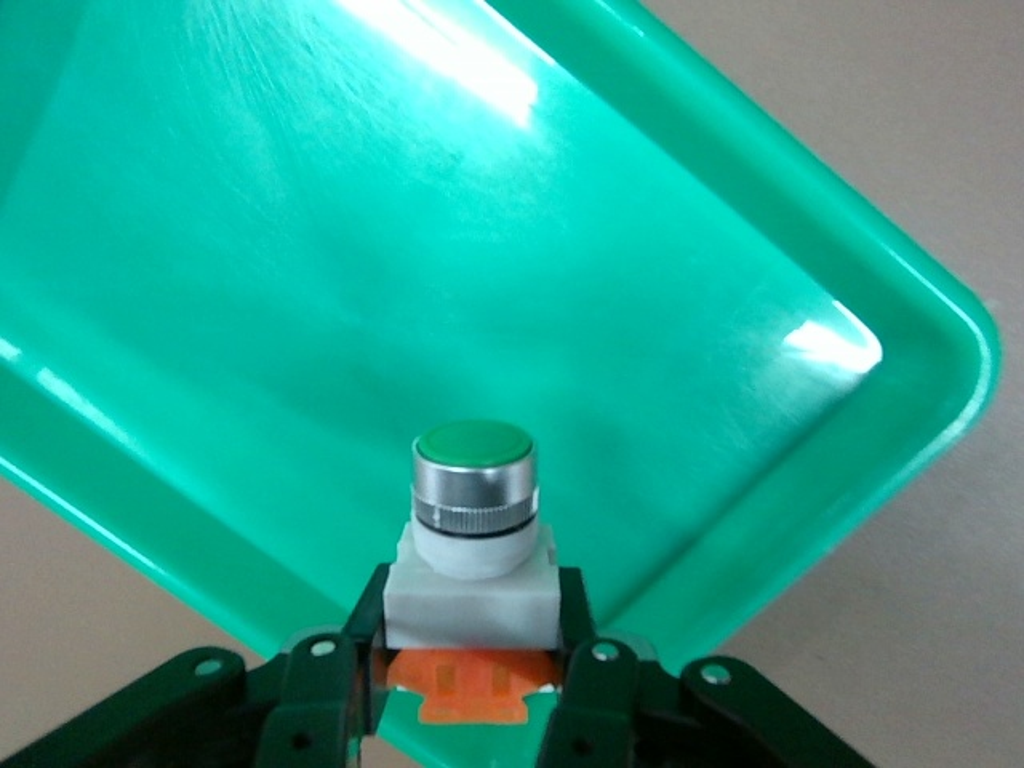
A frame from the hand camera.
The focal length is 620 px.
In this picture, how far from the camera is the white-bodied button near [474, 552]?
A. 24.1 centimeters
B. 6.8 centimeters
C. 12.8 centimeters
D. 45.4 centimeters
C
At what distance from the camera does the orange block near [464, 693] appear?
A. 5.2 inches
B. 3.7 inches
A
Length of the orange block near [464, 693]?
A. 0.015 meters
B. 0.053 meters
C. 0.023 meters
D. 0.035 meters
D
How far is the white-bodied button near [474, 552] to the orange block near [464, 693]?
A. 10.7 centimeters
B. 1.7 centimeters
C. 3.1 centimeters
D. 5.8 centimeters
C
